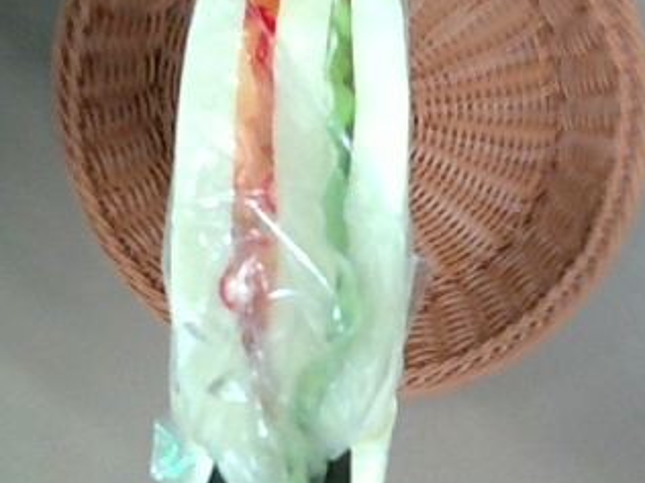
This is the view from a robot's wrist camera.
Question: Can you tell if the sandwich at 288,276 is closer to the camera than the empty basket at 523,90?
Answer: yes

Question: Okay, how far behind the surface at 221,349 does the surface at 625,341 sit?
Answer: ~301 mm

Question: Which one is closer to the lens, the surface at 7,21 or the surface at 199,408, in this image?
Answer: the surface at 199,408

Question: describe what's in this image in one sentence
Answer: A sandwich in clear plastic wrap is held up close to the camera, over a round brown wicker basket on a plain grey surface.

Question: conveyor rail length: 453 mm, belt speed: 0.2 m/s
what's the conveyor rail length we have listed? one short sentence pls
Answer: The conveyor rail length is listed as 453 mm.

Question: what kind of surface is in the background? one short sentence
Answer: It's a plain grey surface.

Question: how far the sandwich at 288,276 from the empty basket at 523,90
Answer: ~282 mm

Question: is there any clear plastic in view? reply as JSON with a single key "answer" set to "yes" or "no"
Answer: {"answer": "yes"}

